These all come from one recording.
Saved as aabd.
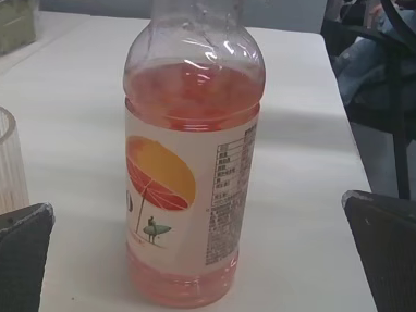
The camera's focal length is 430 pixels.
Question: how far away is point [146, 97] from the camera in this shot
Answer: 17.0 cm

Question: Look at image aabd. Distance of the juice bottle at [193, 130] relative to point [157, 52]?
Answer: 3.4 cm

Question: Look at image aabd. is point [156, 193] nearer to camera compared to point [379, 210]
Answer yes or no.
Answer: No

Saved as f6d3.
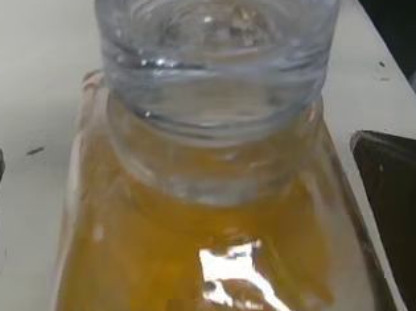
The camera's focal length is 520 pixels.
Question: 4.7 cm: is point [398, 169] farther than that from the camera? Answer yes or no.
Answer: Yes

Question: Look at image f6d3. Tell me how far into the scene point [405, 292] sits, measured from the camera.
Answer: 9.0 cm

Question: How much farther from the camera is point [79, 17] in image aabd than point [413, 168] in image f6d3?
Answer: 65.9 cm

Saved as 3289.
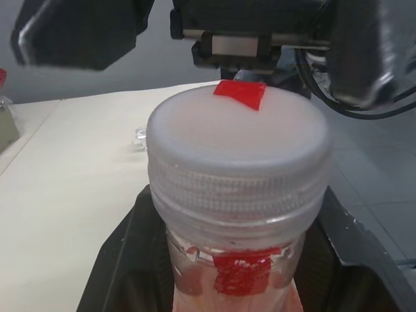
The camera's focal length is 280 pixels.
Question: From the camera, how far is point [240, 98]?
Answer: 6.4 cm

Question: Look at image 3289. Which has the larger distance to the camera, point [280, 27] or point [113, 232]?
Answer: Point [280, 27]

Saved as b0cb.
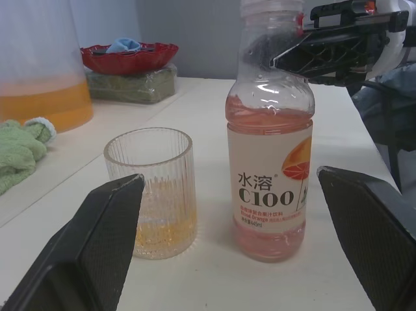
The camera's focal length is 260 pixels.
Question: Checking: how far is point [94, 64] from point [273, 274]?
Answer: 53.9 cm

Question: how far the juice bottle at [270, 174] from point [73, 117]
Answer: 41.5 cm

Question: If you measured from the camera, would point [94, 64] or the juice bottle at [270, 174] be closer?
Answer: The juice bottle at [270, 174]

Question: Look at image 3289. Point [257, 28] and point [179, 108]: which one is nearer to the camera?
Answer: Point [179, 108]

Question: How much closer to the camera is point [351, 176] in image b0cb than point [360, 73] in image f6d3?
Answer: 17.0 cm

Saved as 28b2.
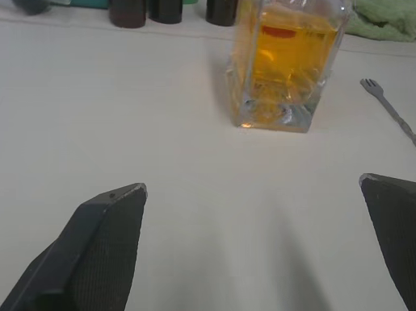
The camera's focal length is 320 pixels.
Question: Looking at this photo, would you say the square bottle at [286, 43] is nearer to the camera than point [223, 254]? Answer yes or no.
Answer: No

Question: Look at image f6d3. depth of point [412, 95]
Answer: 24.3 cm

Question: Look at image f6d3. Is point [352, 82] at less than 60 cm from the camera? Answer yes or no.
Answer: Yes

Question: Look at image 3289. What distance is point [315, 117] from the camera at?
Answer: 6.1 cm

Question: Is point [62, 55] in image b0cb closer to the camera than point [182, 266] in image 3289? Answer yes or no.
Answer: No

